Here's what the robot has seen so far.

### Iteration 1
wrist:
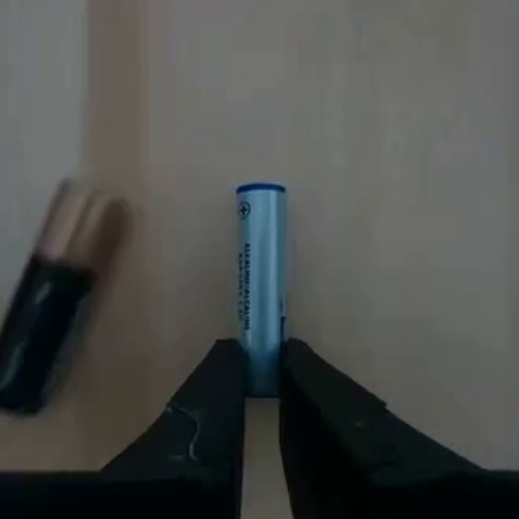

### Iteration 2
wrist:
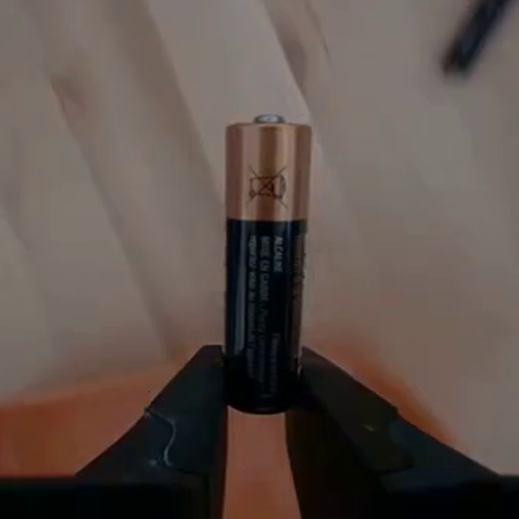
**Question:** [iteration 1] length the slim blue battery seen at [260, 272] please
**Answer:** Somewhere around 4.1 centimeters.

